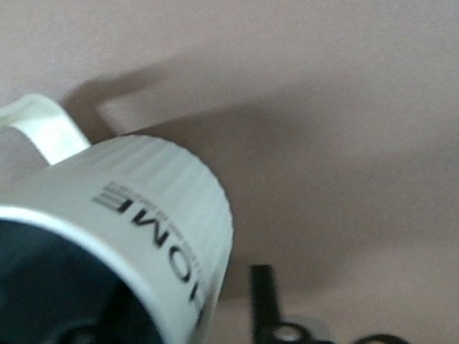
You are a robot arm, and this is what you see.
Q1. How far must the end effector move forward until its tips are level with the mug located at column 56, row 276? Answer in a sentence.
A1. In the pointing direction, the distance still to close between the jaws and the mug located at column 56, row 276 is 1.7 cm.

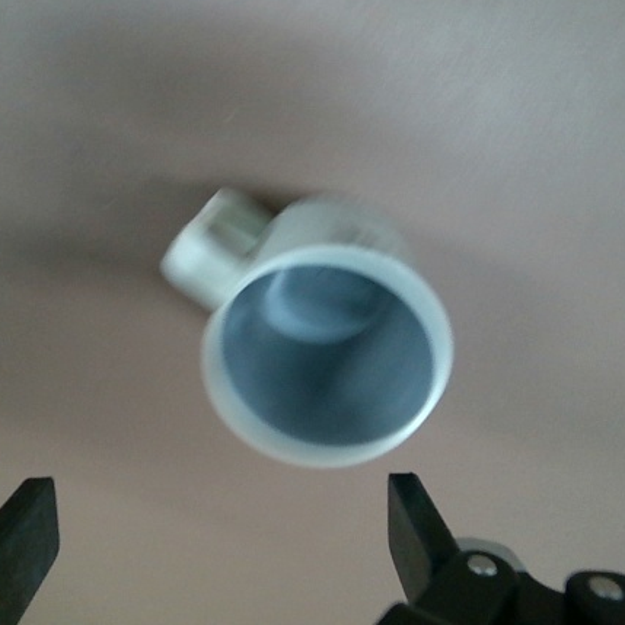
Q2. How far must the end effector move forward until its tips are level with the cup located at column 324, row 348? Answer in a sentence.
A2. In the pointing direction, the distance still to close between the jaws and the cup located at column 324, row 348 is 11.3 cm.

